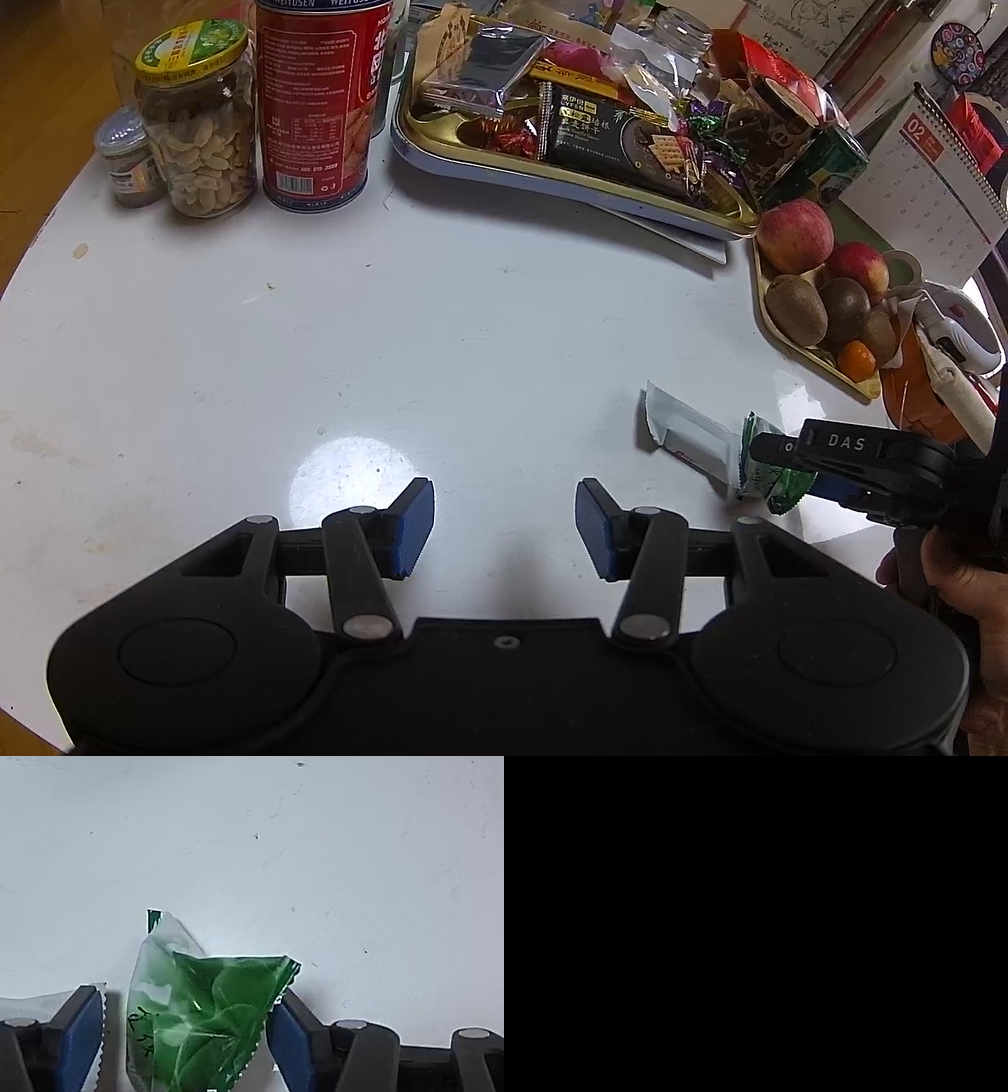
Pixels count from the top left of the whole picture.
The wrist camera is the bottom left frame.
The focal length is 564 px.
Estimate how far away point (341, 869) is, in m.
0.193
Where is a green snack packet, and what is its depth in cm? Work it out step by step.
Position in the image: (199, 1024)
Opposite edges: (128, 1002), (247, 1066)
Apparent size = sqrt((247 - 128)^2 + (1066 - 1002)^2) = 135 px
Actual size ≈ 3.4 cm
Distance = focal length * actual size / apparent size = 564 * 3.4 / 135 = 14.2 cm
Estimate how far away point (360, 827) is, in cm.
19.7
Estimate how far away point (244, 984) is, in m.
0.132
